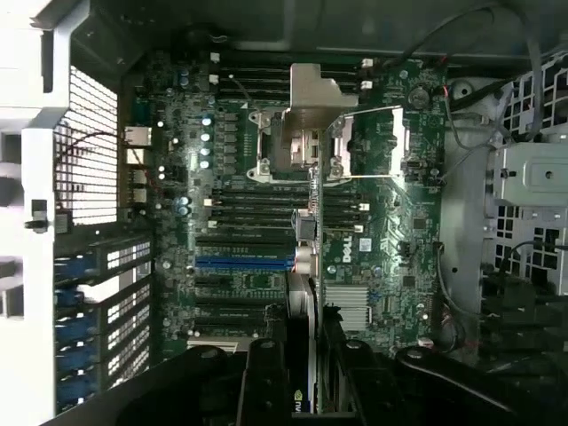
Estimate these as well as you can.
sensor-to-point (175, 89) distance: 340 mm.
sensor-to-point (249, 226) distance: 345 mm.
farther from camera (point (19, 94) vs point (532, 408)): Point (19, 94).
